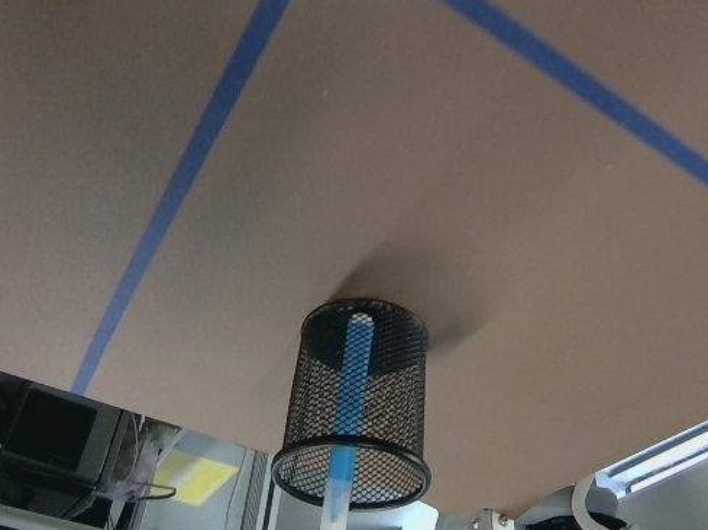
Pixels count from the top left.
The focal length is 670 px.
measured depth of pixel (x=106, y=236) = 38 cm
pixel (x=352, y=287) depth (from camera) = 40 cm
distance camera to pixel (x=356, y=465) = 42 cm
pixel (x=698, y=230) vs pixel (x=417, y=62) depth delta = 6 cm
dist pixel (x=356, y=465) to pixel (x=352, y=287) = 12 cm
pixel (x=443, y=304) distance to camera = 40 cm
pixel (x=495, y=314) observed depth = 41 cm
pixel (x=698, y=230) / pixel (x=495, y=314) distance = 12 cm
